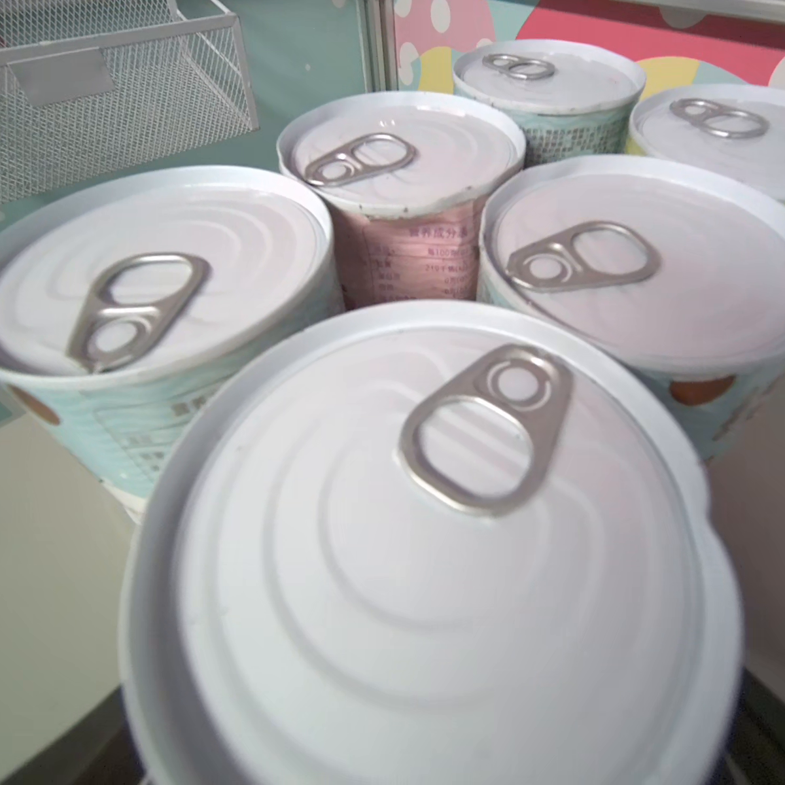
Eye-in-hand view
Query: How far must the end effector travel sideways and vertically to aim directly at the pink-labelled can? Reply in plain English.
Result: Relative to where the gripper currently aims, the pink-labelled can lies 1cm left and 8cm up.
Query: The pink-labelled can: how far in front of the fingers, along the direction the hand points? Reply in plain English.
Result: In the gripper's forward direction, the gap from the tips to the pink-labelled can measures 8cm.
